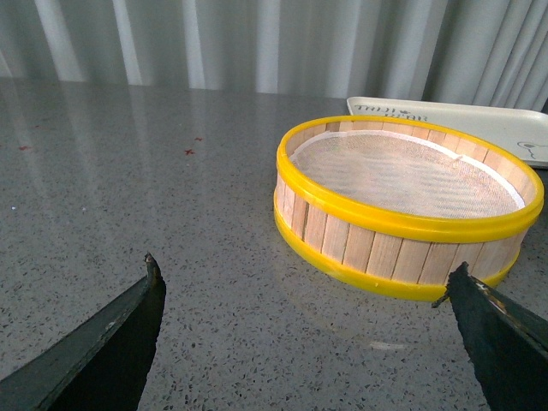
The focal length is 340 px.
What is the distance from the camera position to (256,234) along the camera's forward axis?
11.82 inches

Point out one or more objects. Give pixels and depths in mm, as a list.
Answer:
- steamer basket (402,224): 213 mm

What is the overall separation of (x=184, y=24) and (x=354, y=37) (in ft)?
1.082

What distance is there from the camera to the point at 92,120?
1.788 feet

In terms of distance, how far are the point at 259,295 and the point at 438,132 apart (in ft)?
0.892

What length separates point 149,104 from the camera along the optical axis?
2.117ft

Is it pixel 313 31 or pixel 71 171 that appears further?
pixel 313 31

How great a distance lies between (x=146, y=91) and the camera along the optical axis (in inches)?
28.62

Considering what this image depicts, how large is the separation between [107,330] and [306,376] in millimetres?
144

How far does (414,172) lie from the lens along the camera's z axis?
35.6cm

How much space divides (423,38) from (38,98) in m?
0.740

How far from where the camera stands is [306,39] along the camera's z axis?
684mm

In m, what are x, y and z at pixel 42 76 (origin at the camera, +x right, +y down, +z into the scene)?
(-0.524, -0.304, 0.766)

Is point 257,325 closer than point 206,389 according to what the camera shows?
No

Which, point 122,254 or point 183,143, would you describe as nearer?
point 122,254

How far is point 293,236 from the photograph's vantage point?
10.91 inches

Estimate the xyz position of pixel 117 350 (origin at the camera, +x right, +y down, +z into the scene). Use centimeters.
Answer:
(-3.4, 3.0, 7.4)

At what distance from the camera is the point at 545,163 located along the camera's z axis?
44.7 centimetres
